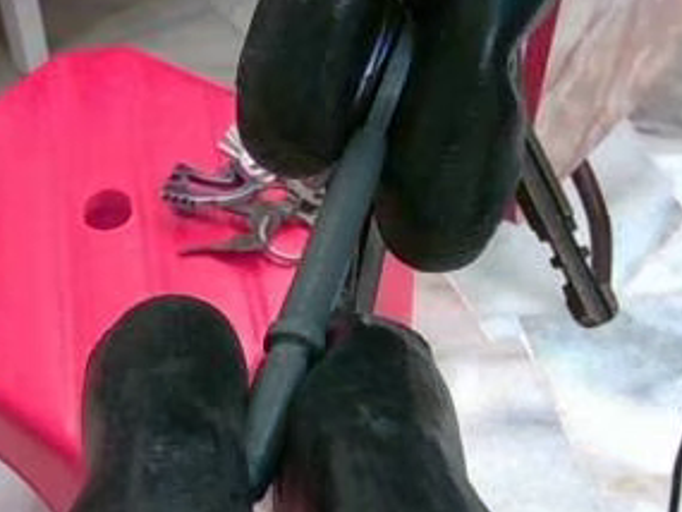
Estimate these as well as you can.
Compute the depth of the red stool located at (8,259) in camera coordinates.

about 52.1 centimeters

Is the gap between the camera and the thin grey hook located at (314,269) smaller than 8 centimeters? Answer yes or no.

no

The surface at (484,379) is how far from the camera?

about 103.2 centimeters

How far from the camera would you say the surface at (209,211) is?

about 53.4 centimeters

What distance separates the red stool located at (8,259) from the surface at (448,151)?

about 45.7 centimeters

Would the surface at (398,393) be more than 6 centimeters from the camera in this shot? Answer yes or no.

yes

